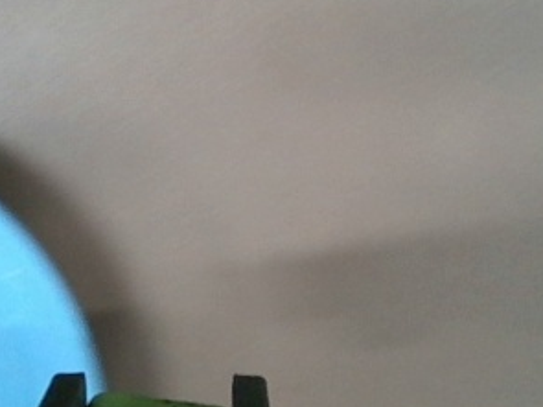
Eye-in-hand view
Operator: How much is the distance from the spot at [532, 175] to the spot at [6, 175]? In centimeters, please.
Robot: 17.0 cm
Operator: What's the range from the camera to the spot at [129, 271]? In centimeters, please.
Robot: 23.8 cm
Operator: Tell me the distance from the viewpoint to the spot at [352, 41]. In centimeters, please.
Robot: 22.2 cm
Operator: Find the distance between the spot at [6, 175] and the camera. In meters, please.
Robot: 0.232 m
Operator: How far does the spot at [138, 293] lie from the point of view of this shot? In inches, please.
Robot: 9.4 in
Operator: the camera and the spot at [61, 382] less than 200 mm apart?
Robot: yes
